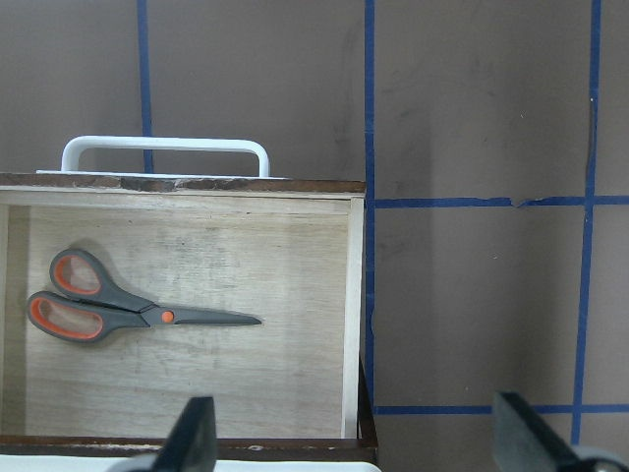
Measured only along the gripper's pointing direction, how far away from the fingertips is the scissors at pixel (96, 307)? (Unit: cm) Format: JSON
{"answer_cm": 23.2}

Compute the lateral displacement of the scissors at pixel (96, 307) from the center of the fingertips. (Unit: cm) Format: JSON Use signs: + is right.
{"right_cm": -20.3}

